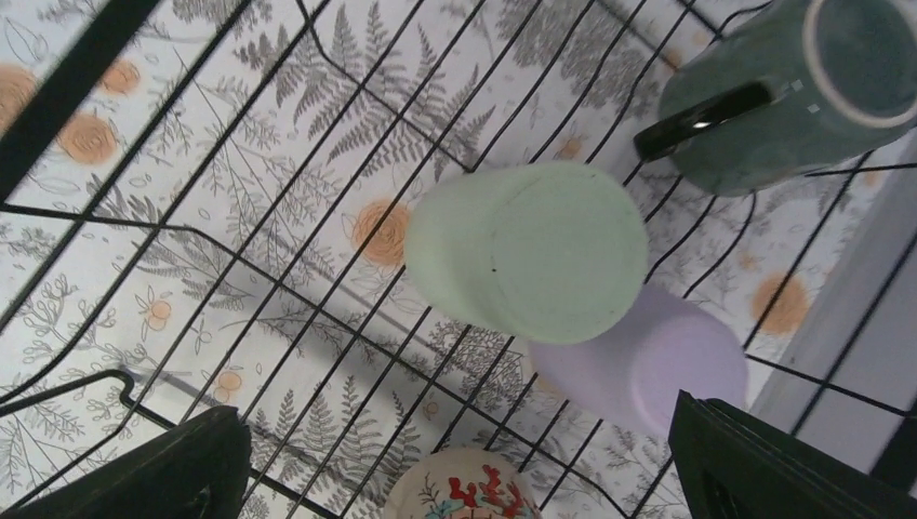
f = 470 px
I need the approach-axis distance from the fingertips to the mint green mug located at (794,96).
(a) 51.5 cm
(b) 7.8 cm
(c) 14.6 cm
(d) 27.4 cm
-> (c)
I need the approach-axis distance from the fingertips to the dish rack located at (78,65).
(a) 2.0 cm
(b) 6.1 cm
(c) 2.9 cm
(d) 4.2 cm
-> (b)
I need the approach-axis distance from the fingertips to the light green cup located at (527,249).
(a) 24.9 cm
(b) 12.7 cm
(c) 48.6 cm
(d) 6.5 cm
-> (d)
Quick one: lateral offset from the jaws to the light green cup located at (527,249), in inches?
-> 0.7 in to the right
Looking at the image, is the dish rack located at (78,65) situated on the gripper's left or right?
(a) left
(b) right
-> (a)
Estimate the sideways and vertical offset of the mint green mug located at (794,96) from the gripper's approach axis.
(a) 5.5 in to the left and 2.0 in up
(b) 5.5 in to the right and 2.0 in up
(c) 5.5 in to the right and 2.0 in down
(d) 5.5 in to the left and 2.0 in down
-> (b)
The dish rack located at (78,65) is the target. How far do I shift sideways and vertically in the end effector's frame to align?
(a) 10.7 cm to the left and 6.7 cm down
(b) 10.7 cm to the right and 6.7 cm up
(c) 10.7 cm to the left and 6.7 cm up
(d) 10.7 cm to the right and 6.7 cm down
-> (c)
